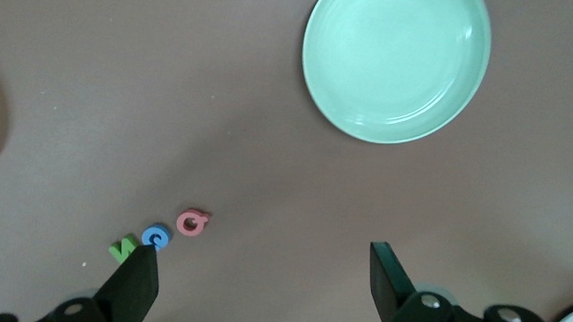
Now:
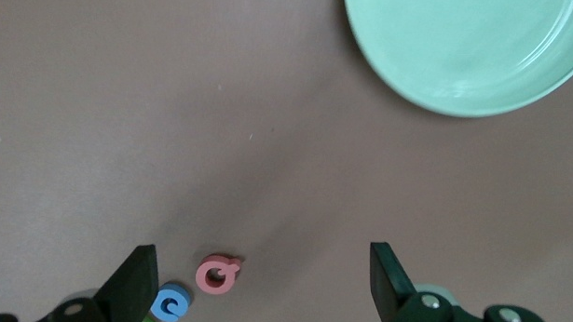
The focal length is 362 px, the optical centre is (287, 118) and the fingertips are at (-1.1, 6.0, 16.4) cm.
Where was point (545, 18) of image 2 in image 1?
[433, 87]
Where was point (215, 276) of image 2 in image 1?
[190, 223]
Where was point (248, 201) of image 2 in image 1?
[220, 175]
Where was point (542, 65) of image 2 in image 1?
[429, 115]
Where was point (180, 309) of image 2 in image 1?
[162, 242]
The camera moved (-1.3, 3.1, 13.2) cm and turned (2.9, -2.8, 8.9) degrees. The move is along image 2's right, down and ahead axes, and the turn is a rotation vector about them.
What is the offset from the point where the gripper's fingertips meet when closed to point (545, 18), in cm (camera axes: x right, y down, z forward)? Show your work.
Match in image 1: (433, 87)
Lens distortion: small
With the camera's turn undone = (433, 87) rotated by (-2.9, 2.8, -8.9) degrees = (448, 81)
Parallax in x = 448 - 545 = -97 px
Pixels from centre = 448 - 287 = 161 px
Depth = (focal length * move right - pixels from centre * move ahead) / parallax = (362 * (-1.3) - 161 * 13.2) / (-97) = (-470.6 - 2125.2) / (-97) = -2595.8 / (-97) = 26.8 cm
Right of the camera ≈ 19.4 cm
Down from the camera ≈ -7.6 cm
From the fingertips = (right, down, depth) - fingertips = (19.4, -7.6, 26.8) - (-1.1, 6.0, 16.4) = (20.5, -13.6, 10.4) cm
Would closing now pinch that exact spot? no
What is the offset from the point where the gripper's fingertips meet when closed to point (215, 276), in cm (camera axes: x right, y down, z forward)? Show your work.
Match in image 1: (190, 223)
Lens distortion: small
With the camera's turn undone = (190, 223) rotated by (-2.9, 2.8, -8.9) degrees = (226, 254)
Parallax in y = 254 - 276 = -22 px
Pixels from centre = 254 - 118 = 136 px
Depth = (focal length * move down - pixels from centre * move ahead) / parallax = (362 * 3.1 - 136 * 13.2) / (-22) = (1122.2 - 1795.2) / (-22) = -673 / (-22) = 30.6 cm
Right of the camera = (x - centre x) * depth / focal length = (215 - 287) * 30.6 / 362 = -6.1 cm
Down from the camera = (y - centre y) * depth / focal length = (276 - 118) * 30.6 / 362 = 13.4 cm
From the fingertips = (right, down, depth) - fingertips = (-6.1, 13.4, 30.6) - (-1.1, 6.0, 16.4) = (-5.0, 7.4, 14.2) cm
Would closing now pinch that exact spot? no
